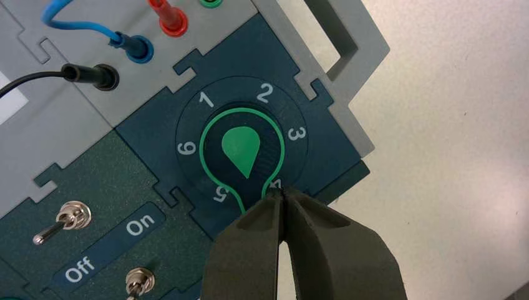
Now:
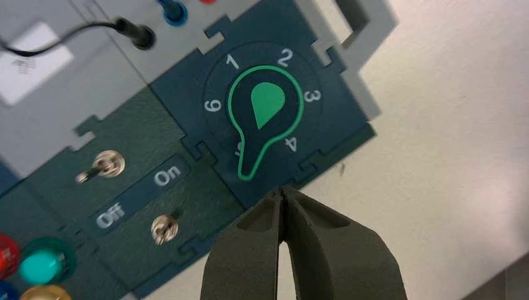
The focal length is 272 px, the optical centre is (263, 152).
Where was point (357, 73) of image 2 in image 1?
[346, 106]
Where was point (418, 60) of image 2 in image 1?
[415, 77]
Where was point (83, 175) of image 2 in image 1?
[40, 237]
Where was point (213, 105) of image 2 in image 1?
[186, 147]
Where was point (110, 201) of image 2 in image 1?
[77, 255]
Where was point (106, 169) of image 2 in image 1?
[71, 222]
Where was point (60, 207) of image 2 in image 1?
[21, 264]
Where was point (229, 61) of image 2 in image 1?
[202, 99]
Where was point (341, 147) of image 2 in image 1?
[331, 187]
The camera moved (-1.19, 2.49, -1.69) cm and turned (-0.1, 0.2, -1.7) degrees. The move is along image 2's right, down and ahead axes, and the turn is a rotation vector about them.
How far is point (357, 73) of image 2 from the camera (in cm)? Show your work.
Same point in image 1: (346, 106)
Lens distortion: small
Without the rotation = (346, 106) rotated by (0.1, -0.2, 1.7) degrees = (346, 108)
Disparity in y = 108 - 73 = 35 px
Pixels from centre = 108 - 152 = -44 px
Depth = (focal length × move down - pixels from centre × move ahead) / disparity = (272 × 2.49 - (-44) × (-1.69)) / 35 = (677.28 - 74.36) / 35 = 602.92 / 35 = 17.2 cm
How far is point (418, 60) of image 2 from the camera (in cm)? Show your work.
Same point in image 1: (415, 77)
Lens distortion: small
Without the rotation = (415, 77) rotated by (0.1, -0.2, 1.7) degrees = (416, 81)
Disparity in y = 81 - 60 = 21 px
Pixels from centre = 81 - 152 = -71 px
Depth = (focal length × move down - pixels from centre × move ahead) / disparity = (272 × 2.49 - (-71) × (-1.69)) / 21 = (677.28 - 119.99) / 21 = 557.29 / 21 = 26.5 cm
